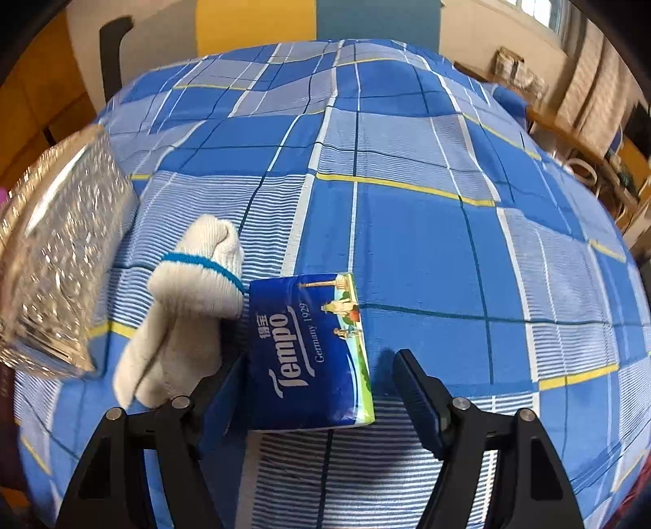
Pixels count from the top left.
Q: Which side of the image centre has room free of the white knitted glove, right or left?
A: right
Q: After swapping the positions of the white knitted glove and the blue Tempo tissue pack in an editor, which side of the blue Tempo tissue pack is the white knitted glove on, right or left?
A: right
